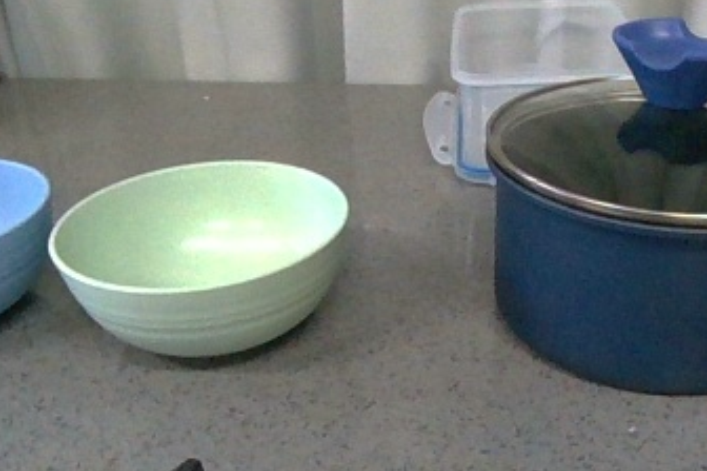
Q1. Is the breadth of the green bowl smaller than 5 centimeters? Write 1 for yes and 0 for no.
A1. 0

